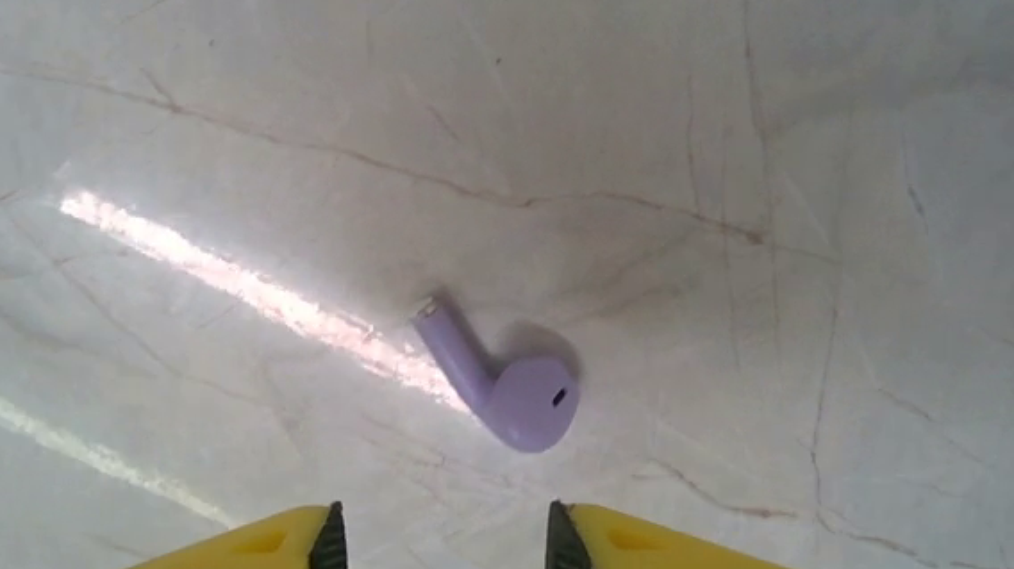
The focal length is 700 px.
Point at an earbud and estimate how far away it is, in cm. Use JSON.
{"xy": [527, 407], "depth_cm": 12.6}
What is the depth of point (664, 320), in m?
0.118
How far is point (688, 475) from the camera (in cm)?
12.8
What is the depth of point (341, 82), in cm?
11.0
